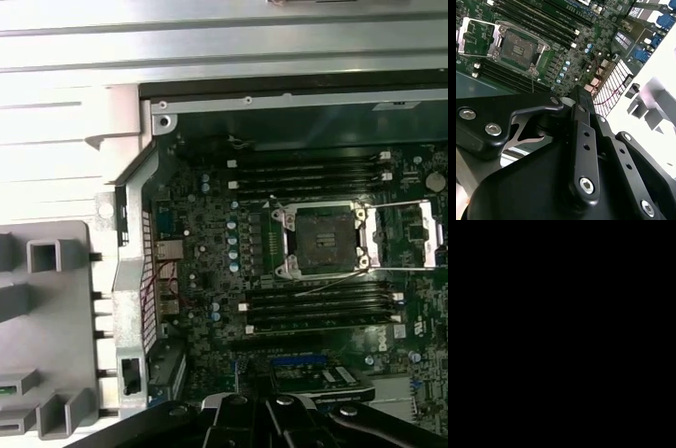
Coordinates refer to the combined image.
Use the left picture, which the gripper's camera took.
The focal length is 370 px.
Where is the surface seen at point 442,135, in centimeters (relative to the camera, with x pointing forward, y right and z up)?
(34.0, 20.4, 8.3)

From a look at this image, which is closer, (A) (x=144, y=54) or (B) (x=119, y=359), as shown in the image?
(B) (x=119, y=359)

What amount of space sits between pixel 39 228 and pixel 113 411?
0.659ft

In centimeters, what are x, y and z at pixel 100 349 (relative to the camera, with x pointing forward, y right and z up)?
(37.7, -12.6, -12.8)

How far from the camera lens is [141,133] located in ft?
0.71

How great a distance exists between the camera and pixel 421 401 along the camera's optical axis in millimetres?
355

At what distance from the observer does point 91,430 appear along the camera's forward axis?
1.209 feet

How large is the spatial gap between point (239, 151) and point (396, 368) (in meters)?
0.26

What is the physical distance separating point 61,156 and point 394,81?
0.32 metres

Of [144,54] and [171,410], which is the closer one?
[171,410]

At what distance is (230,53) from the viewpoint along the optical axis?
390 mm

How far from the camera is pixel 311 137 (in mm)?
332

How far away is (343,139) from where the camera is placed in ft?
1.13

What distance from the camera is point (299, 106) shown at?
0.22 metres

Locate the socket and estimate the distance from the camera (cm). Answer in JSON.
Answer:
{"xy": [323, 241], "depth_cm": 36.0}

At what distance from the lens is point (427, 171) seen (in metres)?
0.36

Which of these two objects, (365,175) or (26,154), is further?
(26,154)

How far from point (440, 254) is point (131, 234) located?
0.26 m
